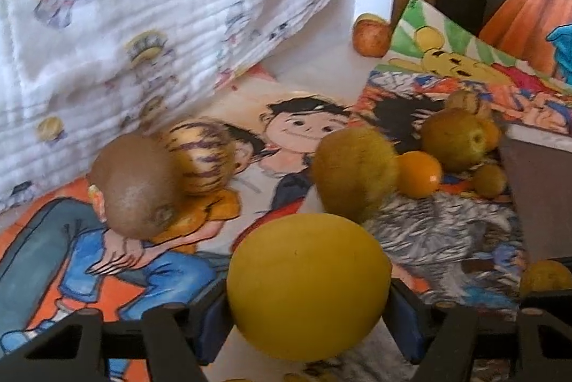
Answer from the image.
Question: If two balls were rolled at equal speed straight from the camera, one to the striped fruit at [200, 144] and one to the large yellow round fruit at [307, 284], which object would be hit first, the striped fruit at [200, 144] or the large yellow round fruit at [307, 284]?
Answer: the large yellow round fruit

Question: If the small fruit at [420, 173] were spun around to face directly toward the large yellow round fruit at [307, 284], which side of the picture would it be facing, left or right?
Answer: left

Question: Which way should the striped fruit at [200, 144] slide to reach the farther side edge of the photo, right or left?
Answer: right

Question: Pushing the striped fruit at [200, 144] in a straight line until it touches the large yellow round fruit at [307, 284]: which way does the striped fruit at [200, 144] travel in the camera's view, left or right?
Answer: right

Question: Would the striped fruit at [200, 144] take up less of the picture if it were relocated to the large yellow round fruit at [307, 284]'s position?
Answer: no

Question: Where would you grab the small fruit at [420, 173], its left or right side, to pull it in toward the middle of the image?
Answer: left

